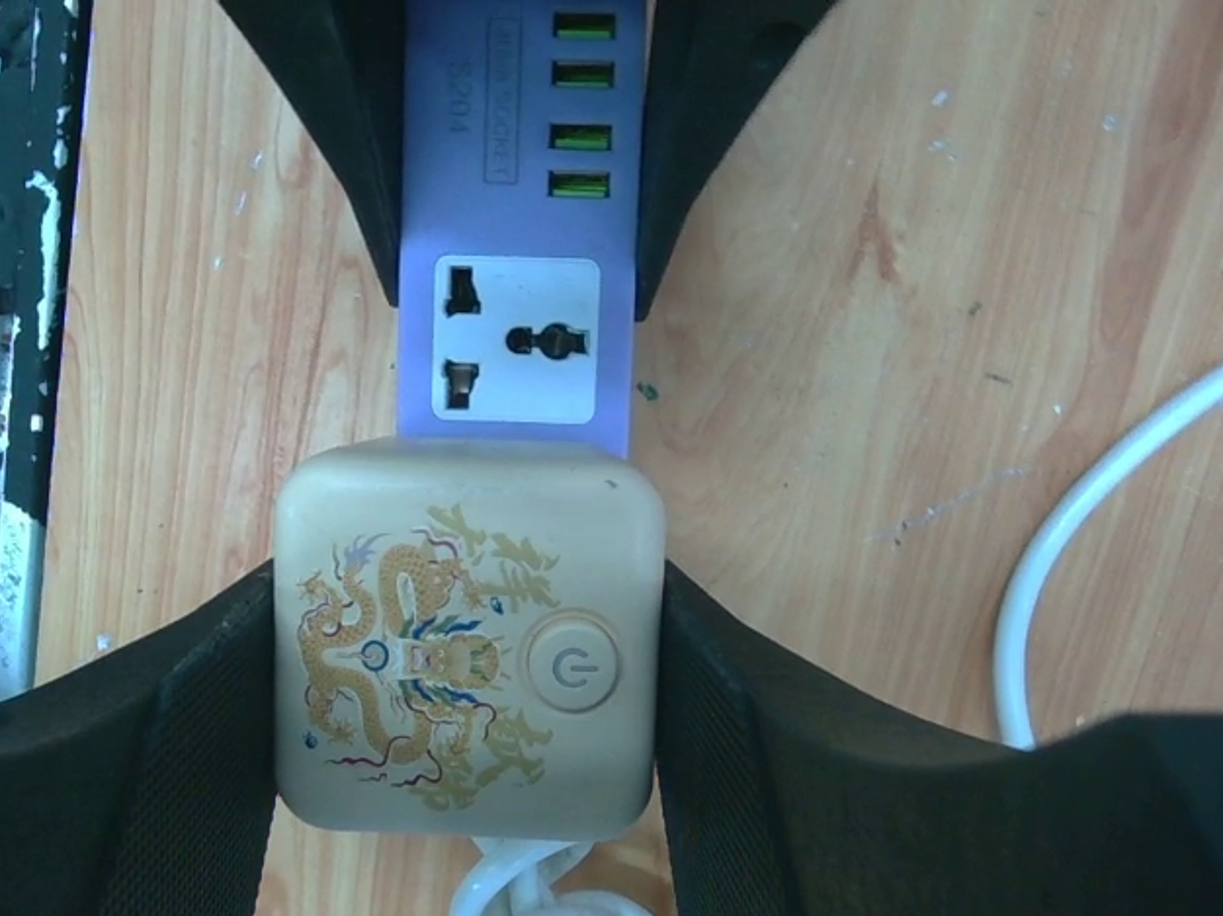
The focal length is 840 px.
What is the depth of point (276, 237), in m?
0.21
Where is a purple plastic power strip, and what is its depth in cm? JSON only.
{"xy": [487, 102], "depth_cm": 16.7}
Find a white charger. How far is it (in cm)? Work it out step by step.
Location: (469, 547)
Endpoints: (276, 627), (657, 646)
Span in pixels = √((657 − 276)² + (646 − 627)²) = 381 px
True span ≈ 5.4 cm
Distance = focal length × true span / span in pixels = 840 × 5.4 / 381 = 11.9 cm
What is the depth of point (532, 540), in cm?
11.7
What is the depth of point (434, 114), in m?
0.17
